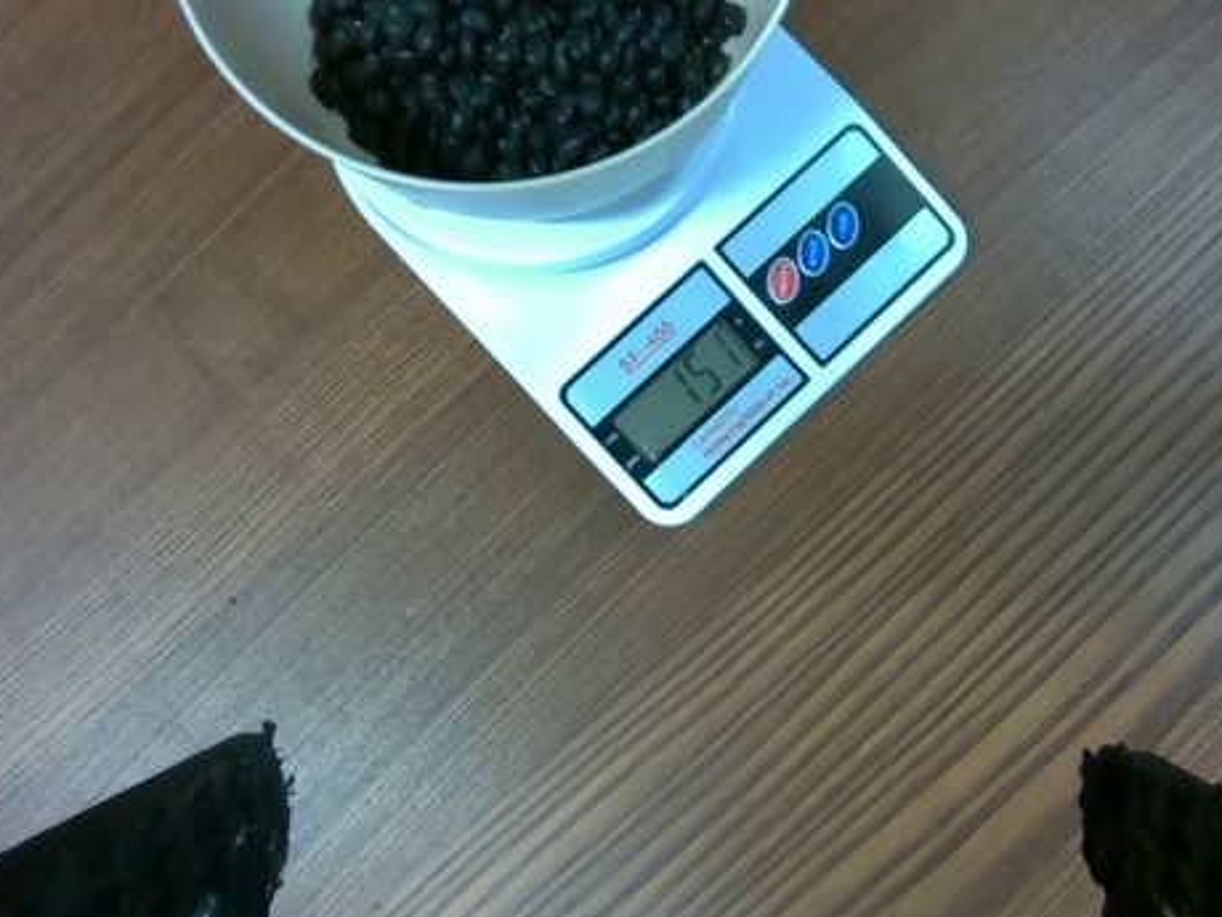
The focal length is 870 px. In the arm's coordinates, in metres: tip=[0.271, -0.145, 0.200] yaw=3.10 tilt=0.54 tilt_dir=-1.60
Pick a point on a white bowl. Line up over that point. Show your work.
White bowl: at (259, 70)
Going straight down, the gripper lands at: (709, 628)
Gap right in the image: about -0.123 m
Gap up in the image: about 0.154 m
Image right, in the arm's axes = (cos(yaw), sin(yaw)) = (cos(3.10), sin(3.10)) = (-0.999, 0.042)
Image up, in the arm's axes = (-sin(yaw), cos(yaw)) = (-0.042, -0.999)
Move = gap right * image right + gap up * image up = -0.123 * (-0.999, 0.042) + 0.154 * (-0.042, -0.999) = (0.116, -0.159) m
Goal = tip + move = (0.271, -0.145) + (0.116, -0.159) = (0.387, -0.304) m
Distance to move = sqrt(0.116^2 + (-0.159)^2) = 0.197 m
Lined up to begin with (within 0.02 m)? 0.197 >= 0.02, so no
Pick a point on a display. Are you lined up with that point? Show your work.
Display: at (713, 368)
Going straight down, the gripper lands at: (709, 628)
Gap right in the image: about 0.000 m
Gap up in the image: about 0.089 m
Image right, in the arm's axes = (cos(yaw), sin(yaw)) = (cos(3.10), sin(3.10)) = (-0.999, 0.042)
Image up, in the arm's axes = (-sin(yaw), cos(yaw)) = (-0.042, -0.999)
Move = gap right * image right + gap up * image up = 0.000 * (-0.999, 0.042) + 0.089 * (-0.042, -0.999) = (-0.004, -0.089) m
Goal = tip + move = (0.271, -0.145) + (-0.004, -0.089) = (0.267, -0.234) m
Distance to move = sqrt((-0.004)^2 + (-0.089)^2) = 0.089 m
Lined up (within 0.02 m)? 0.089 >= 0.02, so no
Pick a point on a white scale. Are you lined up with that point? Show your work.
White scale: at (678, 314)
Going straight down, the gripper lands at: (709, 628)
Gap right in the image: about -0.011 m
Gap up in the image: about 0.107 m
Image right, in the arm's axes = (cos(yaw), sin(yaw)) = (cos(3.10), sin(3.10)) = (-0.999, 0.042)
Image up, in the arm's axes = (-sin(yaw), cos(yaw)) = (-0.042, -0.999)
Move = gap right * image right + gap up * image up = -0.011 * (-0.999, 0.042) + 0.107 * (-0.042, -0.999) = (0.006, -0.107) m
Goal = tip + move = (0.271, -0.145) + (0.006, -0.107) = (0.277, -0.252) m
Distance to move = sqrt(0.006^2 + (-0.107)^2) = 0.107 m
Lined up (within 0.02 m)? 0.107 >= 0.02, so no
